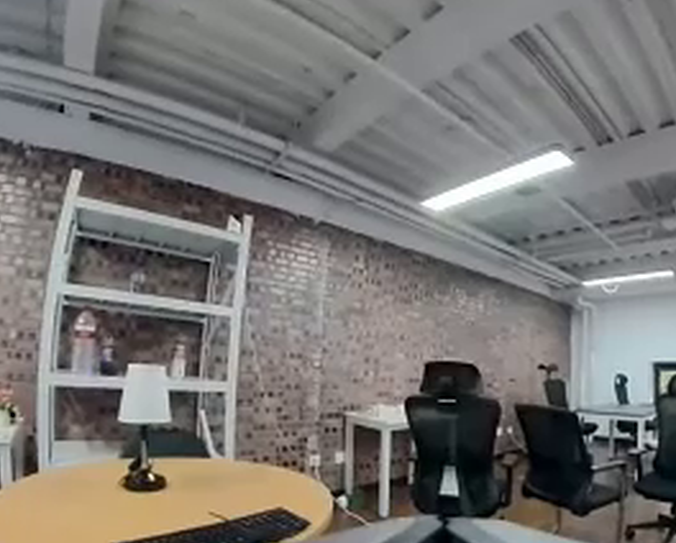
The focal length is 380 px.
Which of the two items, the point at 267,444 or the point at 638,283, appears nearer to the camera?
the point at 267,444

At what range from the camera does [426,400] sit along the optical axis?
6.290 ft

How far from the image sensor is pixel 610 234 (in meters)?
3.77

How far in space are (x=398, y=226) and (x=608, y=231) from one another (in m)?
2.48

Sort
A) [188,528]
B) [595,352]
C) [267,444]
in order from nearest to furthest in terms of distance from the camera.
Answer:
[188,528]
[267,444]
[595,352]

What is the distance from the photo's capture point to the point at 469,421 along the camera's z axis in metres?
1.78

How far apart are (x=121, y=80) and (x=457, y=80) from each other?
2.41m

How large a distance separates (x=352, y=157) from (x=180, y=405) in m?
2.54

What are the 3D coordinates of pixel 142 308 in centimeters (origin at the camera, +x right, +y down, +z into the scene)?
(-132.0, 22.0, 259.3)

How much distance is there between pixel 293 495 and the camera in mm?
1130

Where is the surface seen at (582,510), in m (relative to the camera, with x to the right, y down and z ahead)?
(1.250, 1.277, 1.523)

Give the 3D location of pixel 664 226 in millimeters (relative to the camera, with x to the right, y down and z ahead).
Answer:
(3218, -576, 3025)

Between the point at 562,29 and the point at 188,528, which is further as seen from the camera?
the point at 562,29

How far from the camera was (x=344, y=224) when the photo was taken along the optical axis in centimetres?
363.7

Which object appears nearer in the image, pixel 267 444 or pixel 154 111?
pixel 154 111

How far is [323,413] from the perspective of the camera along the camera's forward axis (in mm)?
3201

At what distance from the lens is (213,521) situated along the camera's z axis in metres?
0.91

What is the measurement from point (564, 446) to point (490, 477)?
463 mm

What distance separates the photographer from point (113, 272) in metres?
2.58

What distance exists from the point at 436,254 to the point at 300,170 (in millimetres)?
1884

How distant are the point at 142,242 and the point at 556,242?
179.89 inches

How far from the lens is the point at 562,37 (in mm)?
1830

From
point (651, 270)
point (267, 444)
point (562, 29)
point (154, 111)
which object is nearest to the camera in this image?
point (562, 29)
